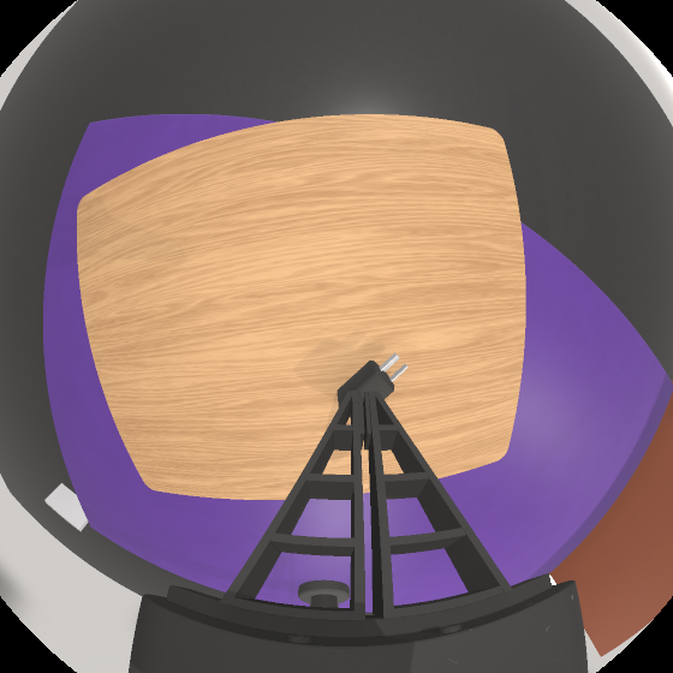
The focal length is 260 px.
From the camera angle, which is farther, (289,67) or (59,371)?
(289,67)

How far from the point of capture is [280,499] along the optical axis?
9.98 inches

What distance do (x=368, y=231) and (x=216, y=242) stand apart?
12.4cm

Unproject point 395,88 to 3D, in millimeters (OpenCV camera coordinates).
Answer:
(240, -1001, 713)

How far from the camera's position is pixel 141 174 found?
0.565 feet

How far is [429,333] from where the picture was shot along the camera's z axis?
0.22 meters

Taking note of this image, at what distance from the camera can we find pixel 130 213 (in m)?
0.18

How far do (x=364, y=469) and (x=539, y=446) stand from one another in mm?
243

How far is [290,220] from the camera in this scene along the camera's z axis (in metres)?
0.19

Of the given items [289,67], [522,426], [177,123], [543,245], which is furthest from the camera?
[289,67]

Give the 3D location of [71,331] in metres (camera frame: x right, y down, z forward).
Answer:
(-0.315, -0.006, 0.201)

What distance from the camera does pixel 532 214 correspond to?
2.768 feet

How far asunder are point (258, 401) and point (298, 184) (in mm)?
189

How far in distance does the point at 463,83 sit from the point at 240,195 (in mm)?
1313

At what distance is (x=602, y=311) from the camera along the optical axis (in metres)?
0.22

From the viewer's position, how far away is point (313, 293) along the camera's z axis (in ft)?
0.68

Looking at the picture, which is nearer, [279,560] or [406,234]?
[406,234]
